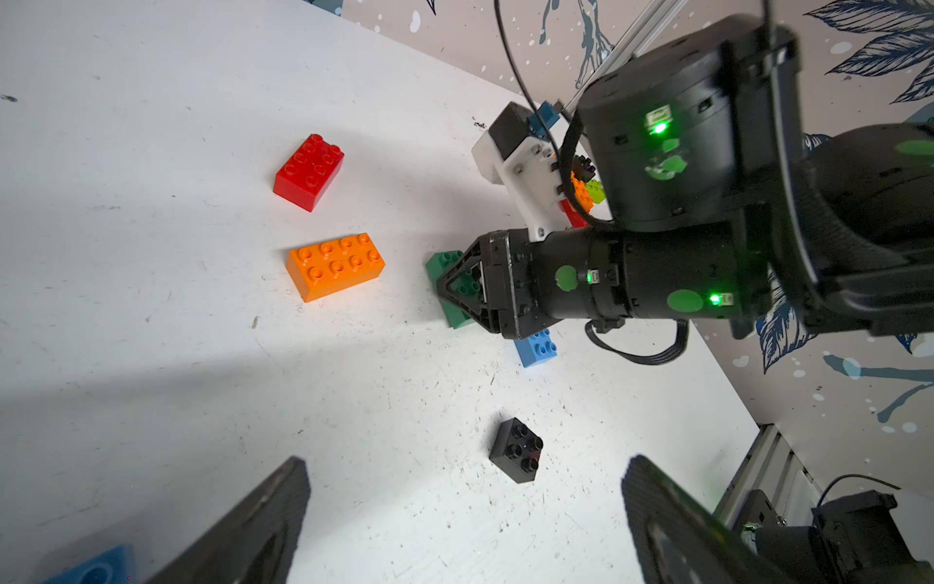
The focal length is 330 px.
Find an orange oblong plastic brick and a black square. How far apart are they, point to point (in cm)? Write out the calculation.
Orange oblong plastic brick: at (329, 266), depth: about 23.8 cm
Black square: at (517, 447), depth: about 24.8 cm
Offset across the image: about 18.8 cm
Depth offset = 24.8 - 23.8 = 1.0 cm
Distance = sqrt(offset across the image^2 + depth offset^2) = sqrt(18.8^2 + 1.0^2) = 18.8 cm
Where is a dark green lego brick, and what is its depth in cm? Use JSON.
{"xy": [442, 260], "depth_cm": 30.1}
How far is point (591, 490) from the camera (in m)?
0.293
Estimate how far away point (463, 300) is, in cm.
27.1
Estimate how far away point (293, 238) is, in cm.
25.5
